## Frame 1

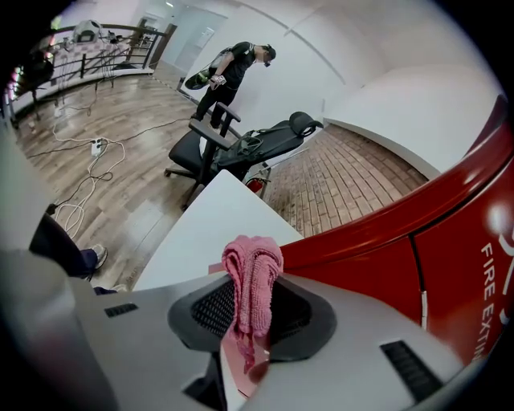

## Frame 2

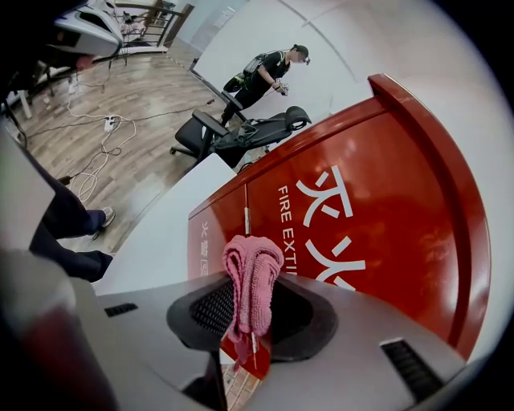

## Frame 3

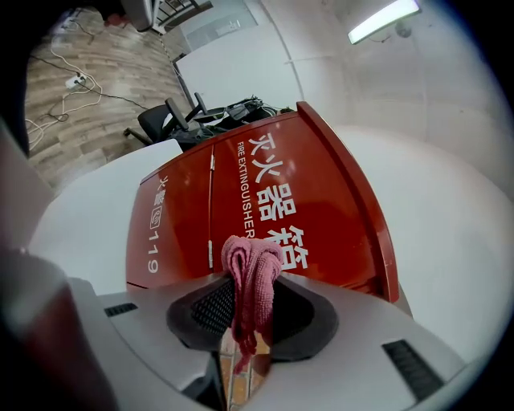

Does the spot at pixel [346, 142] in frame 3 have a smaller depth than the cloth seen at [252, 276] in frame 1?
No.
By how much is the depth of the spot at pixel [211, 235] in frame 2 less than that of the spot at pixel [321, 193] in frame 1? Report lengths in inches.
24.6 inches.
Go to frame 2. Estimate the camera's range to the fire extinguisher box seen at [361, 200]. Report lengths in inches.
2.8 inches.
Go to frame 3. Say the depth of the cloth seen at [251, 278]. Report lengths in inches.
3.2 inches.
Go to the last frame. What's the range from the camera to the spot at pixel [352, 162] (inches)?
5.0 inches.
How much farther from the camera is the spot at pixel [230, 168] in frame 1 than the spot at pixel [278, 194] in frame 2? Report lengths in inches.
25.4 inches.
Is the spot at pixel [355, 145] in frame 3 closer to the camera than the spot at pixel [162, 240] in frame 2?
No.
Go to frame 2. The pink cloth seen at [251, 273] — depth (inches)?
3.2 inches.
